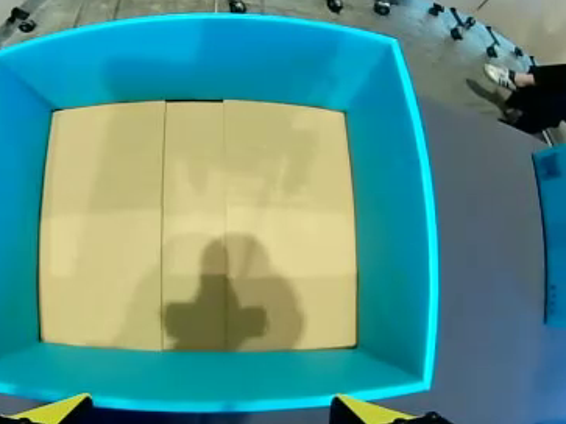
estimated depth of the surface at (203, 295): 32 cm.
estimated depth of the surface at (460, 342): 38 cm.
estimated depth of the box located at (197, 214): 33 cm.
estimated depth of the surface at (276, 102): 37 cm.
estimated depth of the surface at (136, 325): 30 cm.
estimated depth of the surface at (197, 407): 18 cm.
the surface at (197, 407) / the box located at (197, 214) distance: 20 cm.
